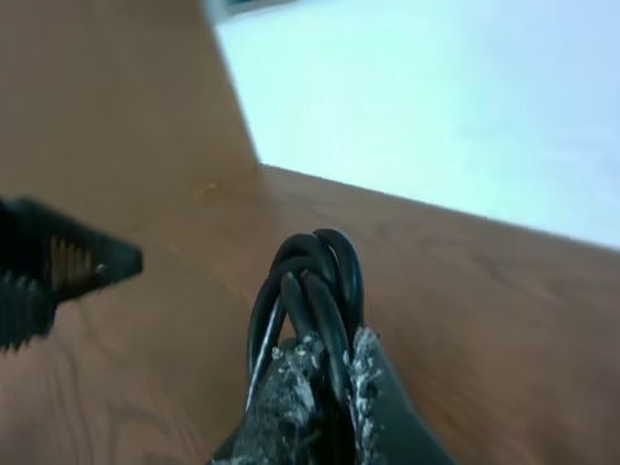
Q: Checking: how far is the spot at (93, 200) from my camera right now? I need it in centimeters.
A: 89.5 cm
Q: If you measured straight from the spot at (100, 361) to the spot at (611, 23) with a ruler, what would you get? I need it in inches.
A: 29.5 in
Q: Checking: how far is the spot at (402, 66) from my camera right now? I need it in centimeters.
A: 63.3 cm
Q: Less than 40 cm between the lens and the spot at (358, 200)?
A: no
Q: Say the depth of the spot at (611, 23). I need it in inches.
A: 16.4 in
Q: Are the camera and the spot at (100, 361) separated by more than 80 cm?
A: no
